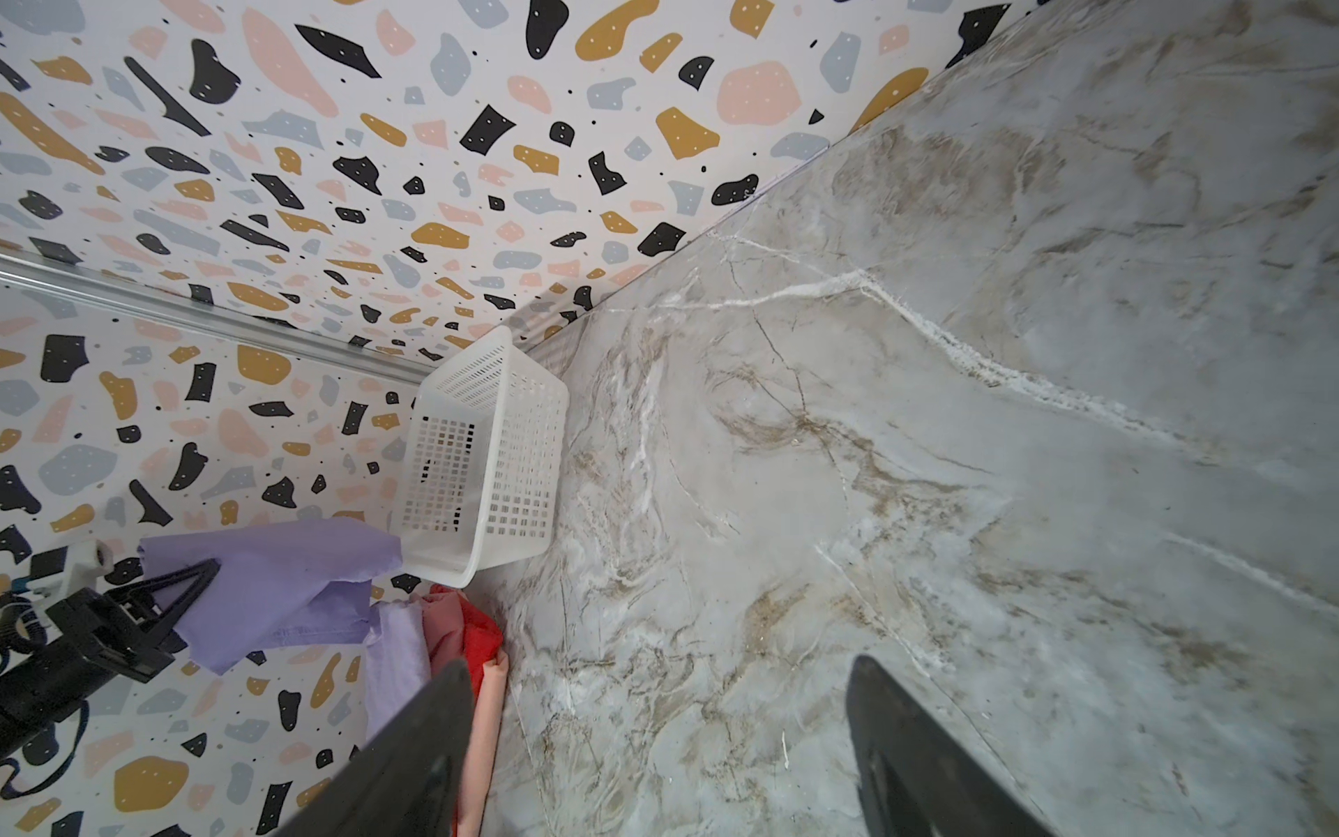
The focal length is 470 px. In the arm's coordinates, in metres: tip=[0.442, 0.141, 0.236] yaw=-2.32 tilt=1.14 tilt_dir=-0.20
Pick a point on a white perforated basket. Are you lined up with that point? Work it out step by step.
White perforated basket: at (481, 533)
Where the gripper would land if lowered vertically: (990, 655)
Gap right in the picture ≈ -0.369 m
Gap up in the picture ≈ 0.095 m
Picture right, in the arm's axes = (cos(yaw), sin(yaw)) = (cos(-2.32), sin(-2.32)) = (-0.681, -0.732)
Picture up, in the arm's axes = (-sin(yaw), cos(yaw)) = (0.732, -0.681)
Move = gap right · picture right + gap up · picture up = -0.369 · (-0.681, -0.732) + 0.095 · (0.732, -0.681) = (0.321, 0.205) m
New position = tip + move = (0.442, 0.141) + (0.321, 0.205) = (0.763, 0.346) m
Length of the move = √(0.321² + 0.205²) = 0.381 m
Lined up (within 0.02 m)? 0.381 ≥ 0.02, so no
